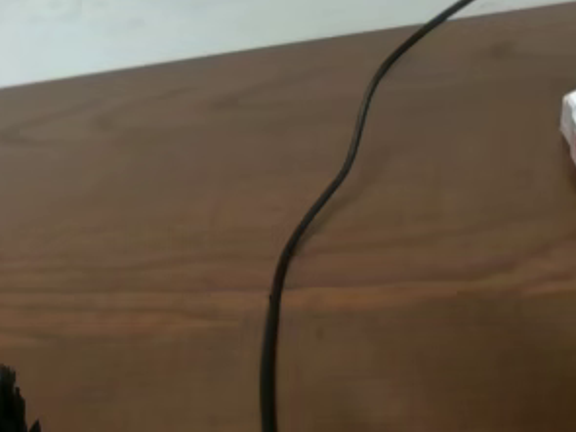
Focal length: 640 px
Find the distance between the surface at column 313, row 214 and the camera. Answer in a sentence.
I'd estimate 0.381 meters.
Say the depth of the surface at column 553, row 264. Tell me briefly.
Close to 0.309 meters.
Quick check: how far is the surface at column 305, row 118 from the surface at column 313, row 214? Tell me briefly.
Looks like 0.122 meters.
